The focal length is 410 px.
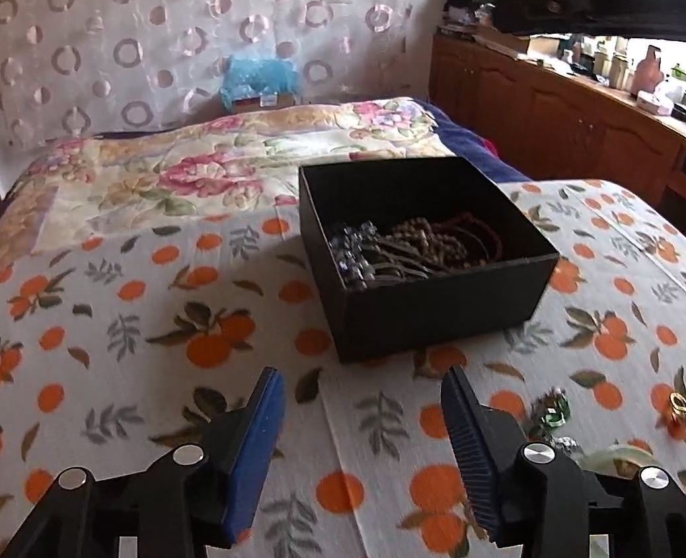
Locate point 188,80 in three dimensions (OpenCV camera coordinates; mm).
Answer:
(-761, -951, 1702)

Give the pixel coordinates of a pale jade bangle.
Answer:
(626, 457)

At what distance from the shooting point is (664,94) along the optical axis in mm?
983

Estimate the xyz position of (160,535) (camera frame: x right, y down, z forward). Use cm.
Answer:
(-3.1, 4.2, 5.3)

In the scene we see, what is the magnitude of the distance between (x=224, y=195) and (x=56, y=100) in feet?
4.658

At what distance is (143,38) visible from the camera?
4.852 feet

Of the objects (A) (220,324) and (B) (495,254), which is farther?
(B) (495,254)

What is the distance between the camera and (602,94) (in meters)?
1.117

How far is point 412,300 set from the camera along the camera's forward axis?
0.192 metres

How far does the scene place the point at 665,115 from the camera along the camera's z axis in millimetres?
993

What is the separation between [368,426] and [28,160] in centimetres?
224.2

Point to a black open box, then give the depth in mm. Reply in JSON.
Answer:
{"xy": [431, 301], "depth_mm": 196}

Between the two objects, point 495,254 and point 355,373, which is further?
point 495,254

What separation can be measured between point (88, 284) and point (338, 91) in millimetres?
1984

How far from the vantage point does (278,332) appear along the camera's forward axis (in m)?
0.232

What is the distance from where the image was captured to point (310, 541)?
0.474 ft

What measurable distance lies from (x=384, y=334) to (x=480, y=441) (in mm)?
125

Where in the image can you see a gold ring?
(679, 407)

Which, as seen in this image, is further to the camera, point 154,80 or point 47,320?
point 154,80

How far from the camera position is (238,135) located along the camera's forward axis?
1.184 metres

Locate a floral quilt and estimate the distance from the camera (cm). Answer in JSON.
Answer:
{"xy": [207, 169], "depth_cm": 101.8}
